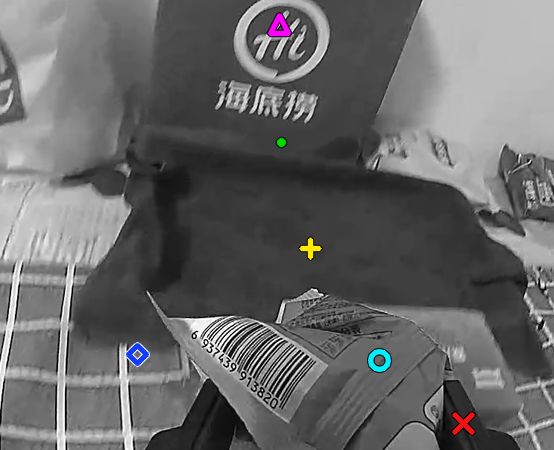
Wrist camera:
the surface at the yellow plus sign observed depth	409 mm
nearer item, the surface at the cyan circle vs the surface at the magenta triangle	the surface at the cyan circle
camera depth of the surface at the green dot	459 mm
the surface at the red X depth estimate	84 mm
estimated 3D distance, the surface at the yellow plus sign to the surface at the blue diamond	184 mm
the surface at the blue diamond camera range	287 mm
